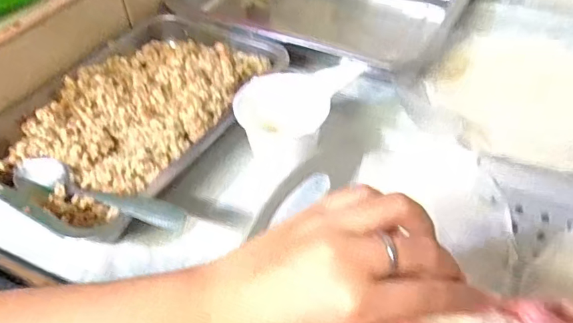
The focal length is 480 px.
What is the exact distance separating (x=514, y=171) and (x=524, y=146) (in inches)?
1.93

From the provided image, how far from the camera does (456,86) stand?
0.528 m

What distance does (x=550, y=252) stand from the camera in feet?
1.233

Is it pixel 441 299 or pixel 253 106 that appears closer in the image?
pixel 441 299

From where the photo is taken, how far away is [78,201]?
424mm

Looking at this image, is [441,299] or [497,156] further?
[497,156]

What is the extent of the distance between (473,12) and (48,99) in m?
0.537

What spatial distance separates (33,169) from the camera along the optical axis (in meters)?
0.445

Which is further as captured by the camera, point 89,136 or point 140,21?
point 140,21

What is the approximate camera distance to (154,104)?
47.9cm

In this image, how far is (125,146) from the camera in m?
0.457

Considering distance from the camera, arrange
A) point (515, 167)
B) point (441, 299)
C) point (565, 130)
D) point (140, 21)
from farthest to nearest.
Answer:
point (140, 21)
point (565, 130)
point (515, 167)
point (441, 299)

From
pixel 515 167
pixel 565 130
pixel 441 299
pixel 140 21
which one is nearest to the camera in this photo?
pixel 441 299

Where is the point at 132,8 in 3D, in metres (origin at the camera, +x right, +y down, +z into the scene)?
(-0.190, -0.187, 0.592)

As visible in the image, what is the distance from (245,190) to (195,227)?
6.5 centimetres

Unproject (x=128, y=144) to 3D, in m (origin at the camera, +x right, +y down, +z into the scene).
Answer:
(-0.151, -0.016, 0.457)

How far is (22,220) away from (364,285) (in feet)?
1.184

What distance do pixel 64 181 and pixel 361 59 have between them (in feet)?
1.091

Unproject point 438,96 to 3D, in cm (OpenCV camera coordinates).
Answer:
(16.5, -7.1, 52.1)

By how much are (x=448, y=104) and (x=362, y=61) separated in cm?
10.4

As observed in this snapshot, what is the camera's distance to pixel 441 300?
21.4cm

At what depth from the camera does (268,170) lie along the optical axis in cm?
48.2

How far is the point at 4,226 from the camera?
1.431 ft
